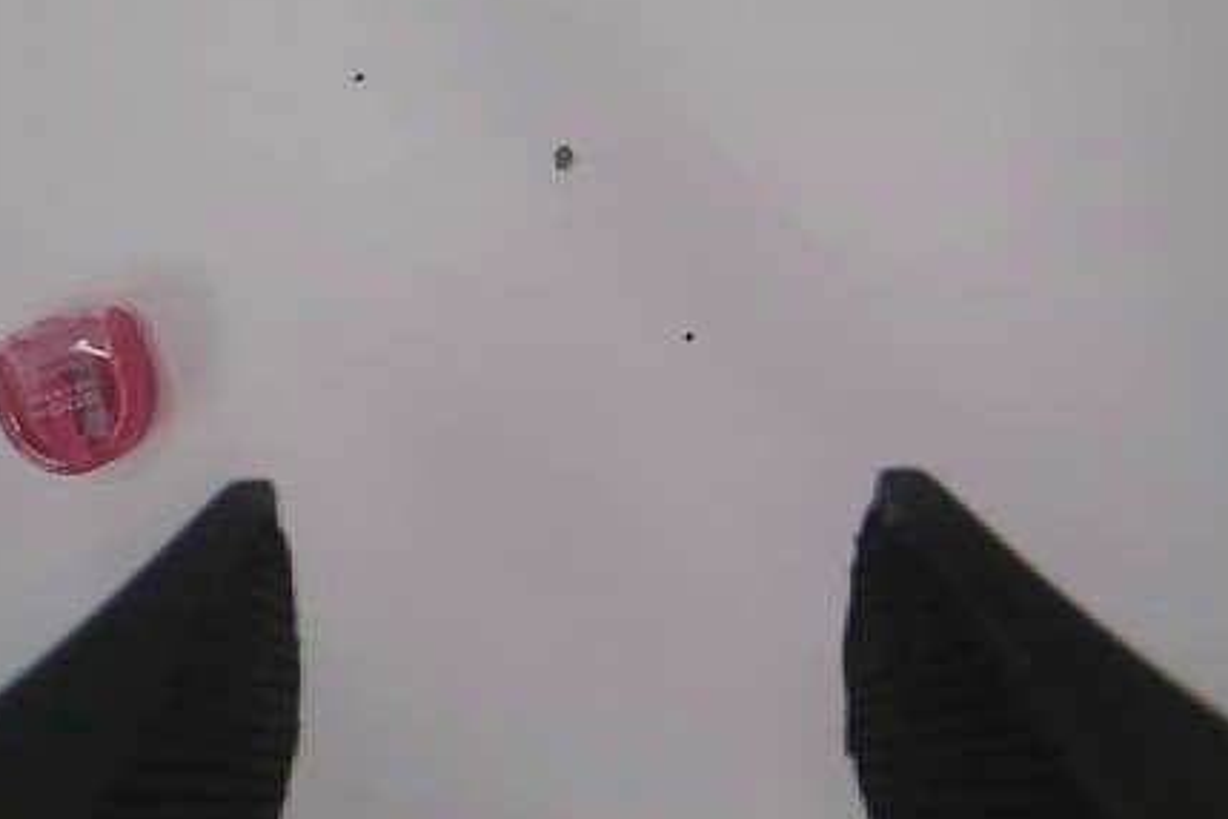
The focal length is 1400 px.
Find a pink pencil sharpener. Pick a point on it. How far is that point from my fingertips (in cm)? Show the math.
Where the fingertips would meet: pixel (564, 515), depth ≈ 12.1 cm
Pink pencil sharpener: pixel (72, 376), depth ≈ 35.8 cm
Forward = object depth - fingertip depth = 35.8 - 12.1 = 23.7 cm
Right of the fingertips ≈ -12.7 cm
Down from the fingertips ≈ 1.4 cm
Straight-line distance = √(forward² + right² + down²) = √(23.7² + (-12.7)² + 1.4²) = 26.9 cm
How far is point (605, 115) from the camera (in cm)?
37.7
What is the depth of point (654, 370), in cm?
37.5
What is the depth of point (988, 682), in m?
0.086
